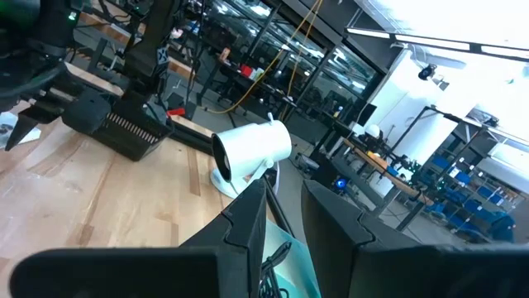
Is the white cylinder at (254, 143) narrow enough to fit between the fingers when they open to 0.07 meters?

no

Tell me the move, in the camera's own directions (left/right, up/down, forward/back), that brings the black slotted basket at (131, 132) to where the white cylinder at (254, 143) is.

right: 0.219 meters, then down: 0.018 meters, then forward: 0.068 meters

